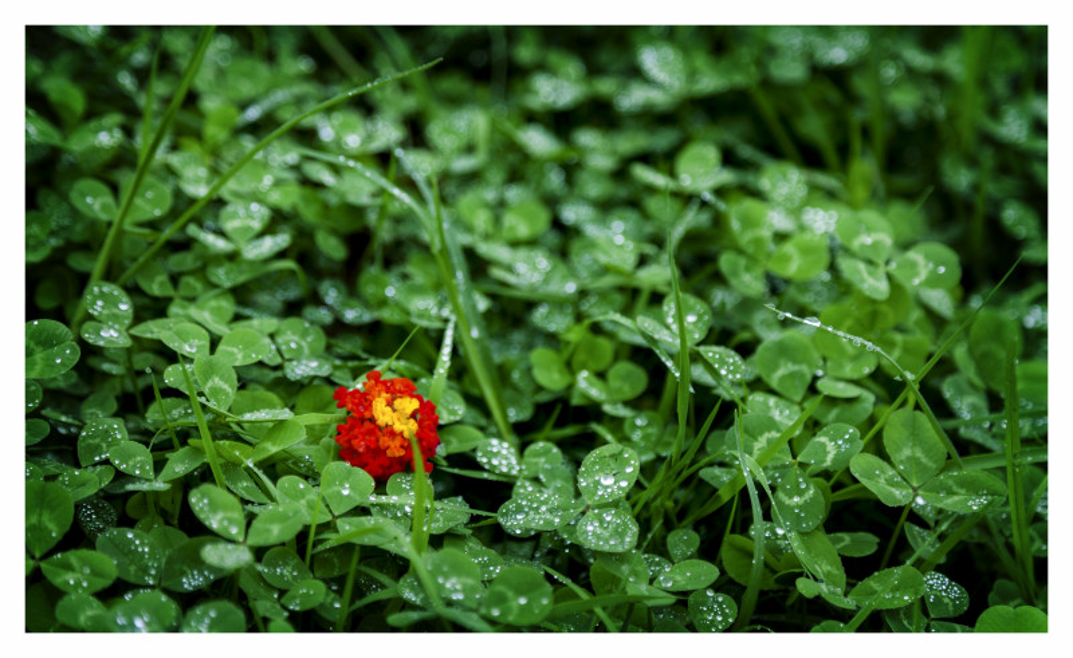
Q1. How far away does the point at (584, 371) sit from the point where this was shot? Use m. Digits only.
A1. 0.311

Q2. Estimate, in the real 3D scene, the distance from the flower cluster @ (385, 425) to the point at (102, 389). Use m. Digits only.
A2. 0.089

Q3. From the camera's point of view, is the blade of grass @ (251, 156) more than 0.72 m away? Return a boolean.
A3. False

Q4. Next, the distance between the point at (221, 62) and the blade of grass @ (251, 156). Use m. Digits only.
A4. 0.118

